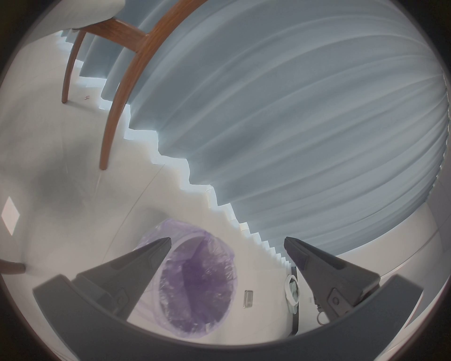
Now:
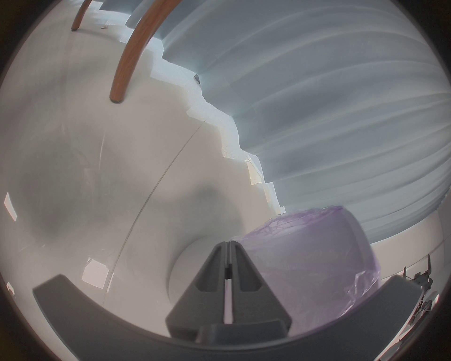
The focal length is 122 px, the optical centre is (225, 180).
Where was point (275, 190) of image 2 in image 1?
[233, 210]
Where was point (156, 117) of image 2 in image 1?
[128, 174]
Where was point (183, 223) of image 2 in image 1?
[144, 234]
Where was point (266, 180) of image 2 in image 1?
[219, 204]
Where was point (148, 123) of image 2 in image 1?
[123, 178]
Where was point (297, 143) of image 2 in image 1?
[238, 173]
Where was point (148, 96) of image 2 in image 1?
[122, 159]
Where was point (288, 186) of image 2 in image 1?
[243, 206]
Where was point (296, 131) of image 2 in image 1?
[227, 168]
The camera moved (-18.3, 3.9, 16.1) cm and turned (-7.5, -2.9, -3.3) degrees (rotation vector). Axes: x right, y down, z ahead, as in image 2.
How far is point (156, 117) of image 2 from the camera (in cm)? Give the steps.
Match in image 1: (128, 174)
Lens distortion: too large to triangulate
Estimated depth ~ 21.6 cm
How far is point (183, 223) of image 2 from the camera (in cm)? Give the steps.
Match in image 1: (144, 234)
Lens distortion: too large to triangulate
Estimated depth ~ 21.3 cm
